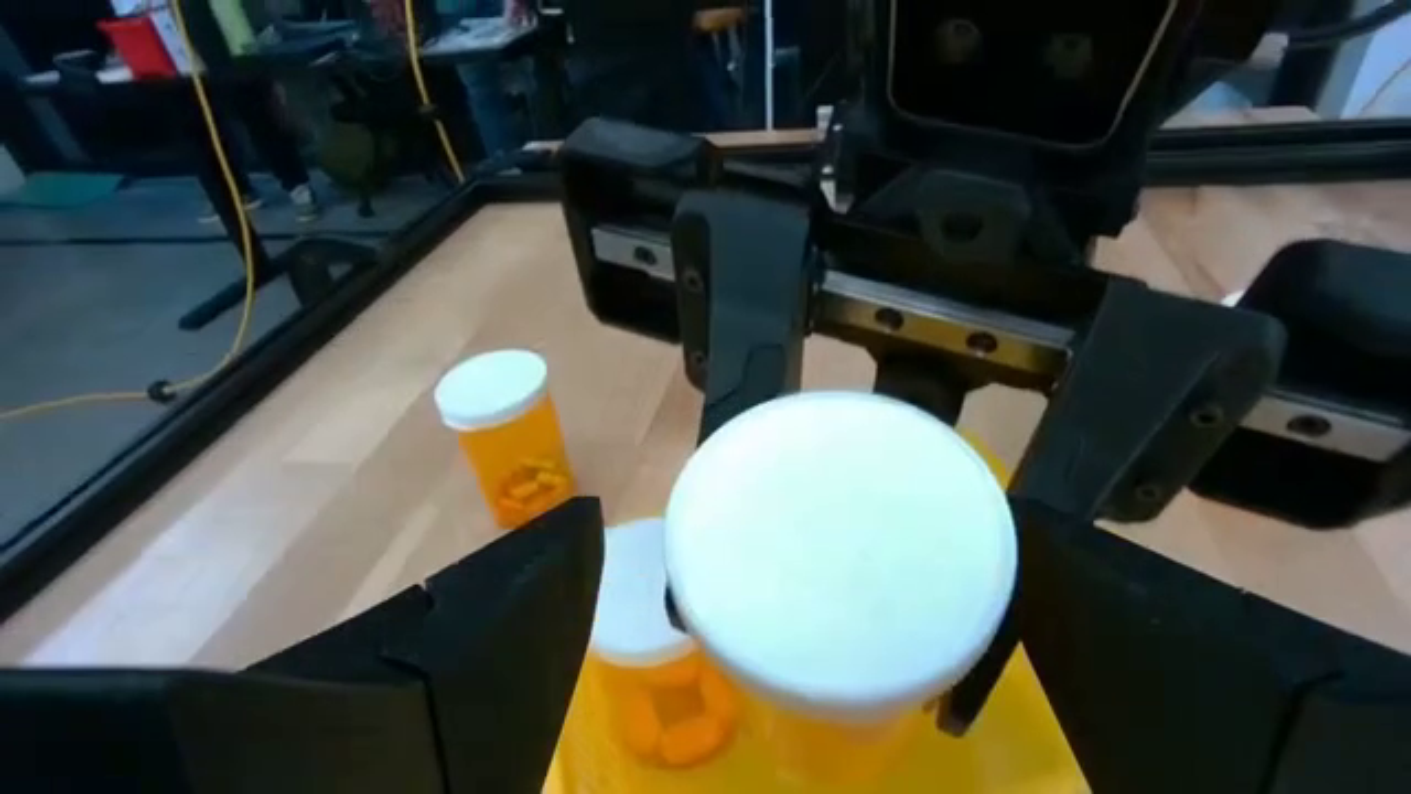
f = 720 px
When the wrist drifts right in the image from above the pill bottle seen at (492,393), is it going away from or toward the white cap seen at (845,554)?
Toward.
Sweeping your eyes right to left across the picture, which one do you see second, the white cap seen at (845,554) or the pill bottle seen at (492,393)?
The pill bottle.
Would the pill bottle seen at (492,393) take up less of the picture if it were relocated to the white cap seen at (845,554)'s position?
No.
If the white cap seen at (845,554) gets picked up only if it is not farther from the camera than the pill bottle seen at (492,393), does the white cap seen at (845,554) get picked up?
Yes.
